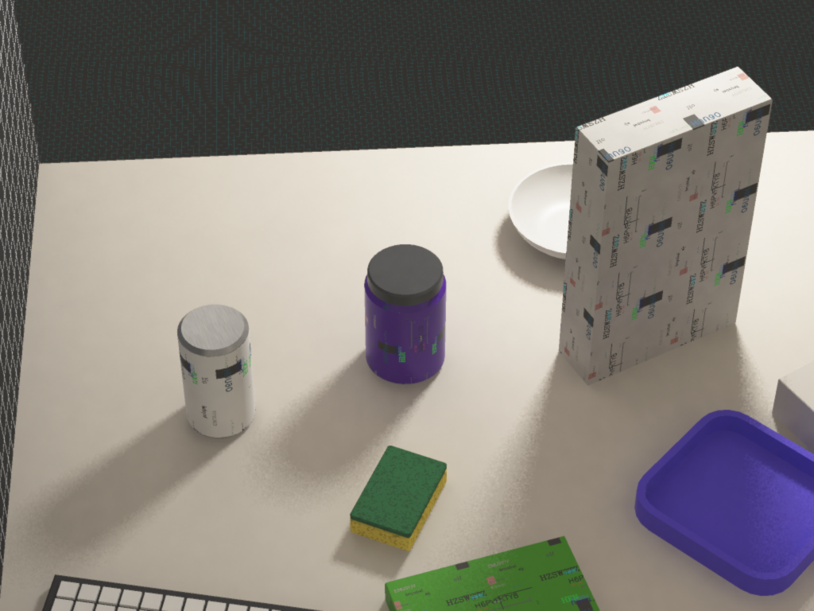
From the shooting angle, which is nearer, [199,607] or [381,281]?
[199,607]

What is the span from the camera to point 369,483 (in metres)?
1.89

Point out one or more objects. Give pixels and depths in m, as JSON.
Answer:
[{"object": "box", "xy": [660, 223], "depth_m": 1.896}, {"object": "jar", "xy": [405, 313], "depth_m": 1.932}]

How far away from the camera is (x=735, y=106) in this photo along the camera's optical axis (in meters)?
1.85

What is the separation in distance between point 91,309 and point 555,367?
470 mm

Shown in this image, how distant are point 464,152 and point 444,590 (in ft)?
1.99

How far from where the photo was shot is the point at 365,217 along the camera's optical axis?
2176mm

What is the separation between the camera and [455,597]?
1802mm

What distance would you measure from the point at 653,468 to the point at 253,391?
1.256ft

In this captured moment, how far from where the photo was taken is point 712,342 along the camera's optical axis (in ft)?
6.72

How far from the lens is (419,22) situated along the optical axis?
376.2 cm

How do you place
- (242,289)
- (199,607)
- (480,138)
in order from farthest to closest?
(480,138) > (242,289) > (199,607)

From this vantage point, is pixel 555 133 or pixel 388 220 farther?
pixel 555 133

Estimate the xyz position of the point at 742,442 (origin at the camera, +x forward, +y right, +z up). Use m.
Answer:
(1.954, 0.317, -0.130)

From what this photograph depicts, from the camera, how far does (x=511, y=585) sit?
181.2 centimetres

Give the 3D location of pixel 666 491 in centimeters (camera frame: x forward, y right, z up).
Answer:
(191.3, 24.1, -17.2)

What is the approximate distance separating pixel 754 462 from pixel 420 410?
0.32 meters

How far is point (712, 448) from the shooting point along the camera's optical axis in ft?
6.39
